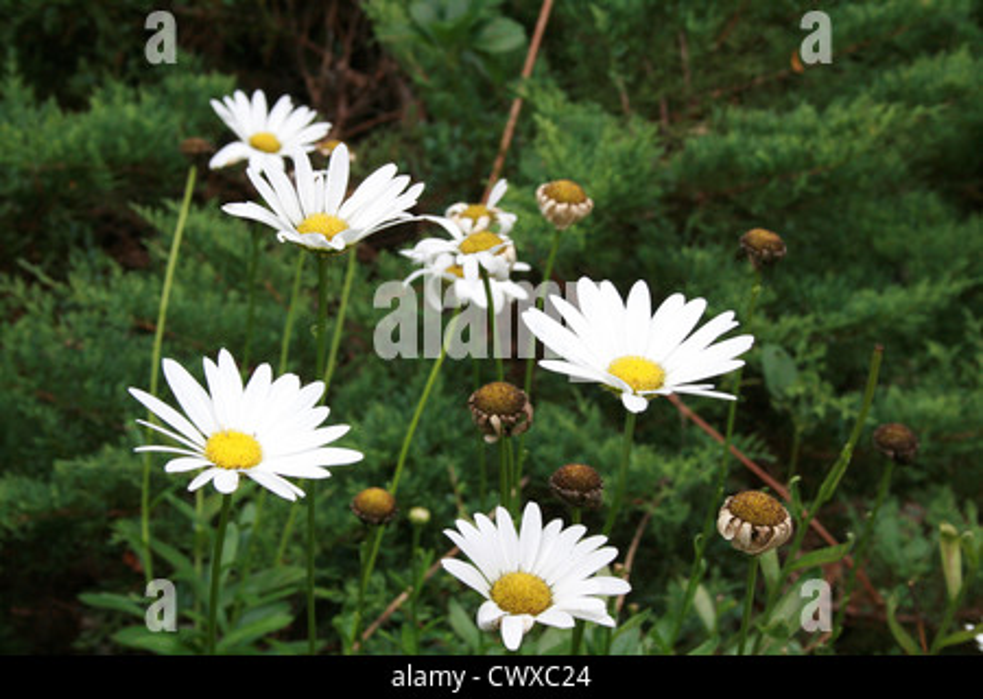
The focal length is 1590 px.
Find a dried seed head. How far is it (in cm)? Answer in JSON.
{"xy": [754, 523], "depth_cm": 47.5}
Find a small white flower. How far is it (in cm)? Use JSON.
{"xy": [638, 344], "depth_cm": 50.6}
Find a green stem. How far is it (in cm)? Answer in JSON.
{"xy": [154, 368], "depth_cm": 60.2}
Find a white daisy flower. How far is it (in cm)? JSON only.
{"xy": [245, 429], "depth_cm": 48.0}
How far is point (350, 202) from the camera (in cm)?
51.3
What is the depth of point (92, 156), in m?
0.891
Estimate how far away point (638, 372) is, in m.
0.491
